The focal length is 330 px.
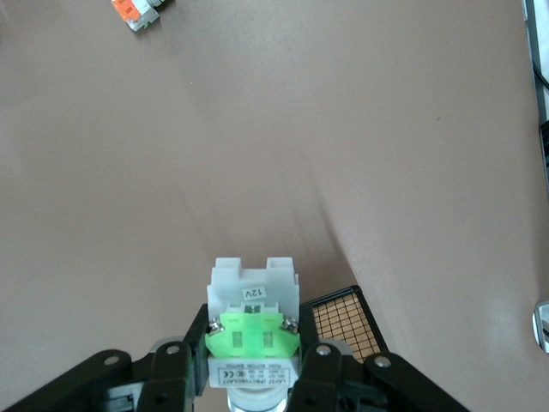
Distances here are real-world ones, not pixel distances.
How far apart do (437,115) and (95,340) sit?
0.582 metres

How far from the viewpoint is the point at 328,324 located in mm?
438

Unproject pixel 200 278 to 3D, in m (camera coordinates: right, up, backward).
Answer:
(-0.110, -0.099, -0.476)

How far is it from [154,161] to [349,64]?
276 mm

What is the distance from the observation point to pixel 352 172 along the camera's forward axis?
43.6 centimetres

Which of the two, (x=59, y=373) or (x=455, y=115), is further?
(x=59, y=373)

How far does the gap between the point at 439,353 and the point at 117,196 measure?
52.1 cm

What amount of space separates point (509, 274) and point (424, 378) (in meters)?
0.465

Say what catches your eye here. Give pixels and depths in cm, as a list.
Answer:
- button (253,330): 12.9 cm

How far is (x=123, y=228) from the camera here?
46.0 cm

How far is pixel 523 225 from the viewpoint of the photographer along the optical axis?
1.474 ft

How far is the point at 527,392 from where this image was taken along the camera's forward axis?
0.514 metres

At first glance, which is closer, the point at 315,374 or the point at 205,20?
the point at 315,374

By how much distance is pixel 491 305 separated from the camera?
18.85 inches

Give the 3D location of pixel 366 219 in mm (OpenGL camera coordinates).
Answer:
(121, -13, -450)

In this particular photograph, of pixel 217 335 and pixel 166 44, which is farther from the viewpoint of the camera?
pixel 166 44

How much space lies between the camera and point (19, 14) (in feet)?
1.301

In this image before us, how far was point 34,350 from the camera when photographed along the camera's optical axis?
51.0 cm
